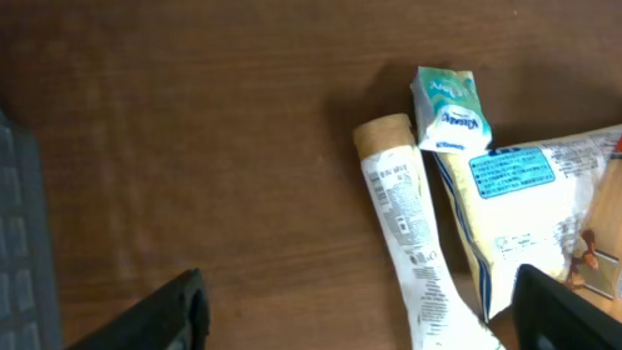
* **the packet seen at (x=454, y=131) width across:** 5.3 centimeters
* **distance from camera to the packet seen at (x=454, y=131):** 31.6 centimeters
